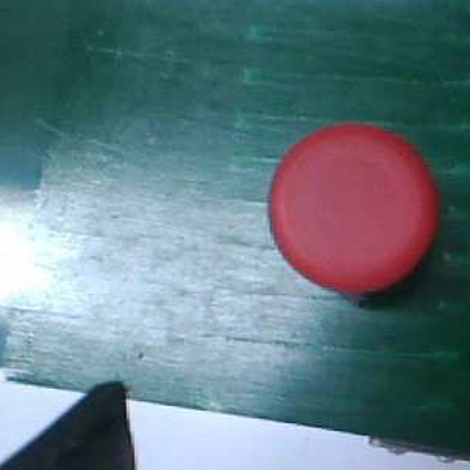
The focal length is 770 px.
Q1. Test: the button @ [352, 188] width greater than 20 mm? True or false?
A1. true

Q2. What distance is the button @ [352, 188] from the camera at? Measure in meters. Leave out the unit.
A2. 0.172

